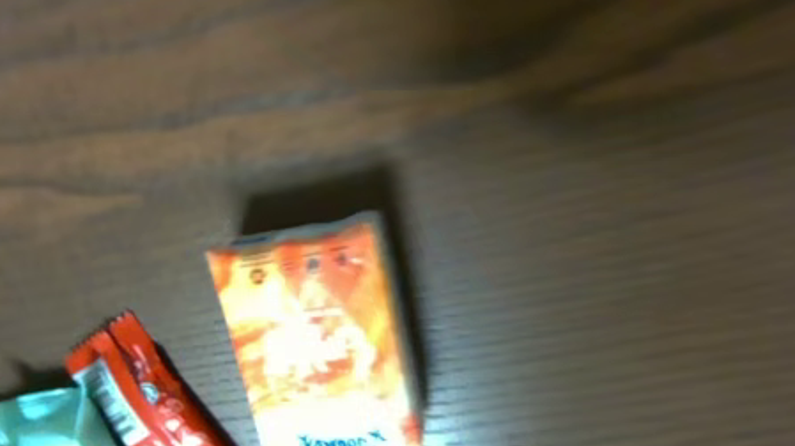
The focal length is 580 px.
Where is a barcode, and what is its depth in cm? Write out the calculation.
Pixel: (94, 377)
Endpoints: (89, 368), (137, 441)
Span in the image = sqrt((137 - 89)^2 + (441 - 368)^2) = 87 px
Real span ≈ 3.1 cm
Distance from the camera = focal length * real span / span in the image = 580 * 3.1 / 87 = 20.7 cm
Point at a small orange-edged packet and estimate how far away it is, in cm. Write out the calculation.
Pixel: (303, 278)
Endpoints: (240, 367), (402, 332)
Span in the image = sqrt((402 - 240)^2 + (367 - 332)^2) = 166 px
Real span ≈ 4.8 cm
Distance from the camera = focal length * real span / span in the image = 580 * 4.8 / 166 = 16.8 cm
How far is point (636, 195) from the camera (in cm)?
16.9
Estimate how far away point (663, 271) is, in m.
0.173
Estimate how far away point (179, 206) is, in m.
0.192
